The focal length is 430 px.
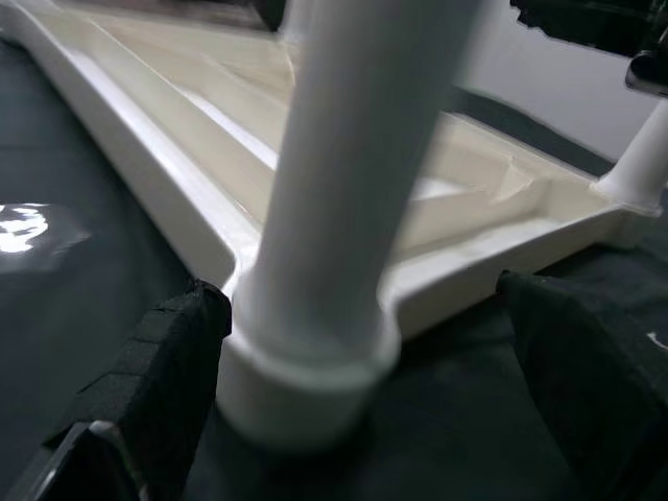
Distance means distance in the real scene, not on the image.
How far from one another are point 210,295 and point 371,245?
0.037 m

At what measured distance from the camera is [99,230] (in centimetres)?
19.0

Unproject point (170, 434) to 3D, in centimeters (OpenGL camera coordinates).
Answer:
(-2.8, -3.1, -7.1)

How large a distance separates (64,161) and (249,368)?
201 millimetres

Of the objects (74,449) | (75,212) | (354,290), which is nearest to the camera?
(74,449)

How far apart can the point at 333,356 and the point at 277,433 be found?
2.9cm

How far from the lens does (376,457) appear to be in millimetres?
126

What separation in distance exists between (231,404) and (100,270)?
0.303ft

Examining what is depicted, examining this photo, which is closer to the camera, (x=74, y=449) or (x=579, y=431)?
(x=74, y=449)

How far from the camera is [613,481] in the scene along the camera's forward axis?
6.7 cm

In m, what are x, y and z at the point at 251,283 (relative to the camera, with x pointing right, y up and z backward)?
(-0.022, -0.008, -0.110)

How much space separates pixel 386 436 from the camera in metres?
0.133

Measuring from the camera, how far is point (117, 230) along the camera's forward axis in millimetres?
192

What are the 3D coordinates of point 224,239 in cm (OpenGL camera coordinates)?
(-3.4, 0.3, -13.2)

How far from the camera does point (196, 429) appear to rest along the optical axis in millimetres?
82

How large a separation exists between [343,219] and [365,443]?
7.6cm

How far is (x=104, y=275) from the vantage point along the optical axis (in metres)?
0.171

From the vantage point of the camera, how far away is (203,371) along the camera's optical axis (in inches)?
3.37

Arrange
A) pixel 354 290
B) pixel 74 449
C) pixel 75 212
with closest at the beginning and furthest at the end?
pixel 74 449
pixel 354 290
pixel 75 212

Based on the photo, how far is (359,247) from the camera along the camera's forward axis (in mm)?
94
